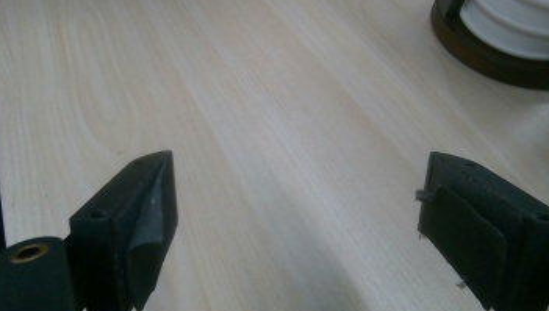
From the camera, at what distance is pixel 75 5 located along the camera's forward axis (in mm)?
245

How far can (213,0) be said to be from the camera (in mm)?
248

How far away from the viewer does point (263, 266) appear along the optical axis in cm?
15.0

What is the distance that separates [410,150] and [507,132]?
5.6 centimetres

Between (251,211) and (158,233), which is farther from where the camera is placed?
(251,211)

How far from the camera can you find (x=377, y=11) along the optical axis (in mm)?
239

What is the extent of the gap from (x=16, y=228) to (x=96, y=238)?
0.434 feet

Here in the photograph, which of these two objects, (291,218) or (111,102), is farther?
(111,102)

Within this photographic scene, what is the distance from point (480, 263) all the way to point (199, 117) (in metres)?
0.153

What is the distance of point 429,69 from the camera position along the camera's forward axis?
8.25 inches

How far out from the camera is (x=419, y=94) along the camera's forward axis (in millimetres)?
199

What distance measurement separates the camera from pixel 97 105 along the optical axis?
0.645 feet

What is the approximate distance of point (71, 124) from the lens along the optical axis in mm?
190

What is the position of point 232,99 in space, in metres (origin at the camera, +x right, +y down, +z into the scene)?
(-0.025, -0.033, 0.198)

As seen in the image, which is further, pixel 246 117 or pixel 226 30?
pixel 226 30

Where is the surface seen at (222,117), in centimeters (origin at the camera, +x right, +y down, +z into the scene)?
(-2.9, -2.1, 19.2)

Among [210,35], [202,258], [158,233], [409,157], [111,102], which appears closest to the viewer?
[158,233]

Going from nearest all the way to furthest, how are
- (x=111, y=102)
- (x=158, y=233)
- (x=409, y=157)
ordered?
(x=158, y=233)
(x=409, y=157)
(x=111, y=102)

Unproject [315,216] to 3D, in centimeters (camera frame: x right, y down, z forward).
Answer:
(1.9, 2.9, 16.1)

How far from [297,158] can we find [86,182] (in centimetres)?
10.9

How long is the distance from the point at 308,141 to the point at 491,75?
0.120 metres

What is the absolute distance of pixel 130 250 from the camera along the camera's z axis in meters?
0.068

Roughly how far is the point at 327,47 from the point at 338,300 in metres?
0.152
